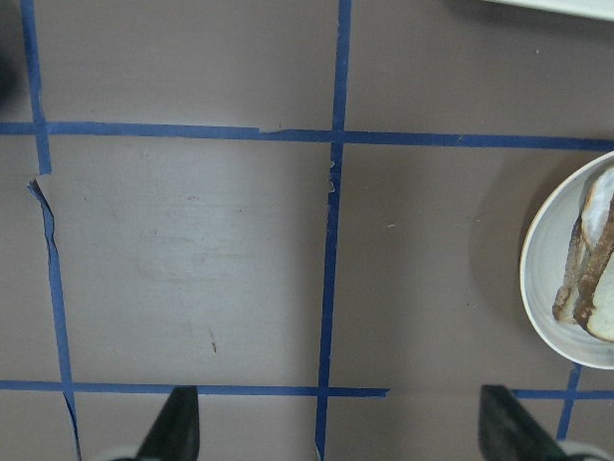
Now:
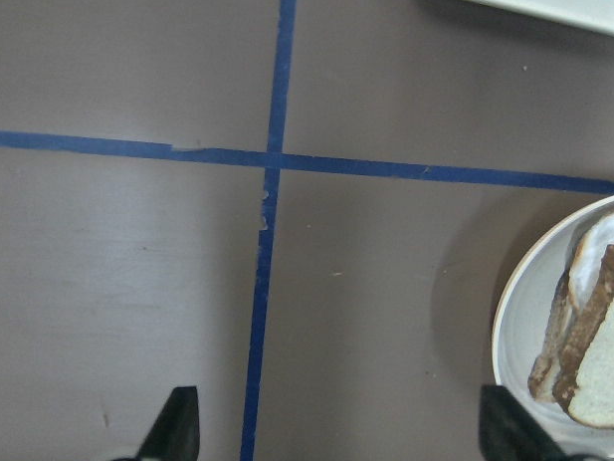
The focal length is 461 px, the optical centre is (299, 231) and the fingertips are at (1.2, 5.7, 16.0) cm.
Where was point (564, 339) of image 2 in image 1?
[581, 270]
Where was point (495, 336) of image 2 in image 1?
[521, 269]
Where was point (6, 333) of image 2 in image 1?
[138, 279]
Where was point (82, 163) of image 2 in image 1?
[192, 146]
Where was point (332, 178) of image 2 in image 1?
[384, 148]
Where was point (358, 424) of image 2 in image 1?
[411, 349]
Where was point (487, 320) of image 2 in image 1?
[515, 259]
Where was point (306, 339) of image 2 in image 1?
[367, 279]
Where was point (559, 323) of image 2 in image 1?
[576, 258]
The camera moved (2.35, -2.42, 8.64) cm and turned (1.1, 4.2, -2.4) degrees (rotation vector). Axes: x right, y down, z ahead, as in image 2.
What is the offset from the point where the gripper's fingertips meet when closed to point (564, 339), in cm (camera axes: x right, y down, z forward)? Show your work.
In image 1: (581, 270)
Lens distortion: small
With the camera's turn undone = (581, 270) rotated by (-1.1, -4.2, 2.4) degrees = (535, 288)
Parallax in y = 288 - 339 = -51 px
Pixels from centre = 288 - 231 = 57 px
Depth = (focal length · move down - pixels from centre · move ahead) / parallax = (461 · (-2.42) - 57 · 8.64) / (-51) = (-1115.62 - 492.48) / (-51) = -1608.1 / (-51) = 31.5 cm
Right of the camera = (x - centre x) · depth / focal length = (564 - 299) · 31.5 / 461 = 18.1 cm
Down from the camera = (y - centre y) · depth / focal length = (339 - 231) · 31.5 / 461 = 7.4 cm
From the fingertips = (right, down, depth) - fingertips = (18.1, 7.4, 31.5) - (1.2, 5.7, 16.0) = (16.9, 1.7, 15.5) cm
Between the fingers? no
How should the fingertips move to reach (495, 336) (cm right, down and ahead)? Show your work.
In image 1: (521, 269)
Lens distortion: small
With the camera's turn undone = (521, 269) rotated by (-1.1, -4.2, 2.4) degrees = (479, 285)
Parallax in y = 285 - 336 = -51 px
Pixels from centre = 285 - 231 = 54 px
Depth = (focal length · move down - pixels from centre · move ahead) / parallax = (461 · (-2.42) - 54 · 8.64) / (-51) = (-1115.62 - 466.56) / (-51) = -1582.18 / (-51) = 31.0 cm
Right of the camera = (x - centre x) · depth / focal length = (495 - 299) · 31.0 / 461 = 13.2 cm
Down from the camera = (y - centre y) · depth / focal length = (336 - 231) · 31.0 / 461 = 7.1 cm
From the fingertips = (right, down, depth) - fingertips = (13.2, 7.1, 31.0) - (1.2, 5.7, 16.0) = (12.0, 1.4, 15.0) cm
Between the fingers? no
